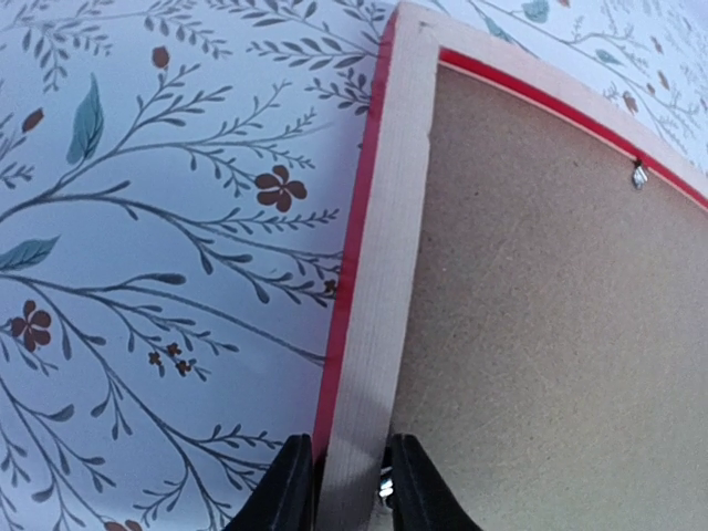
Input: If I'm looking through this camera, how far away is the point at (516, 446), in mm? Number only.
Output: 112
Input: Which of these two is further from the camera: the point at (325, 429), the point at (535, 82)?
Output: point at (535, 82)
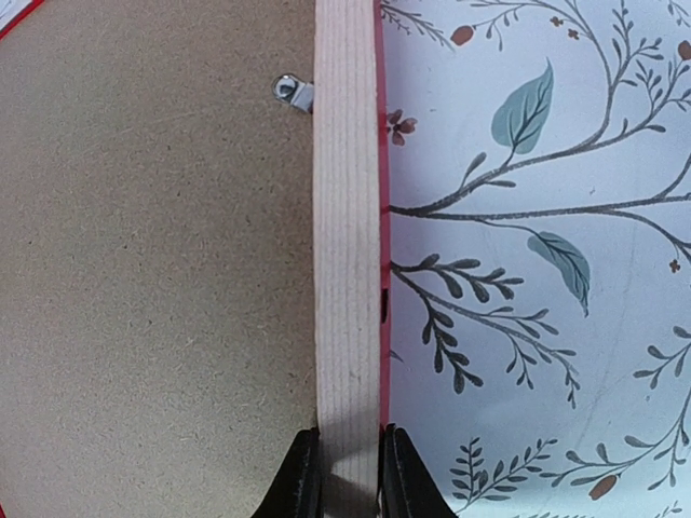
Input: If I'm looking through this camera, how far away is the point at (243, 423), in mm? Number only.
Output: 112
Input: Which of these two is further from the camera: the point at (400, 492), the point at (202, 81)?
Output: point at (202, 81)
